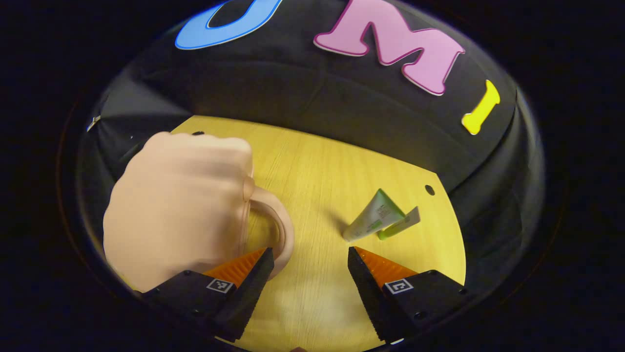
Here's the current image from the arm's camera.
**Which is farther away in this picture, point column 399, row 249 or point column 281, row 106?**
point column 281, row 106

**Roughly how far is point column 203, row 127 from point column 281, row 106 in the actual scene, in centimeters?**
26.6

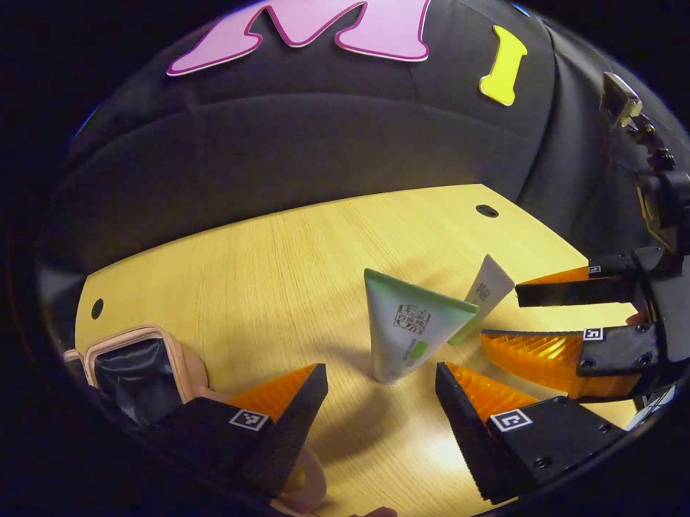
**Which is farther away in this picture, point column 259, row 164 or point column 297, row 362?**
point column 259, row 164

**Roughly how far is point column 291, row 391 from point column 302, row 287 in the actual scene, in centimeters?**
18.0

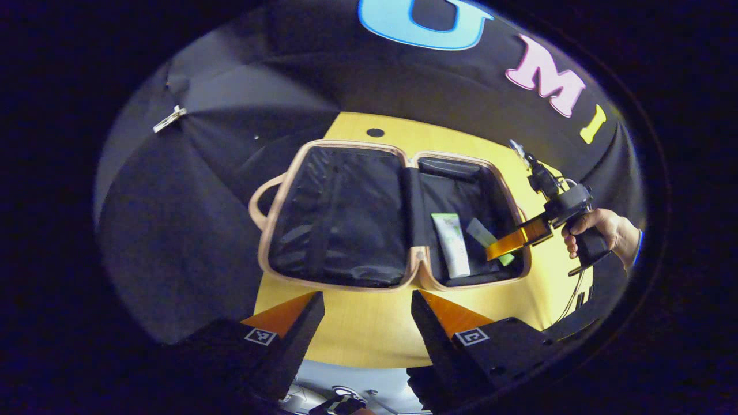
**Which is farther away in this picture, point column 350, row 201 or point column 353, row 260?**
point column 350, row 201

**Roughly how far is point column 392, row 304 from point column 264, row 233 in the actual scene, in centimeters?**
24.3

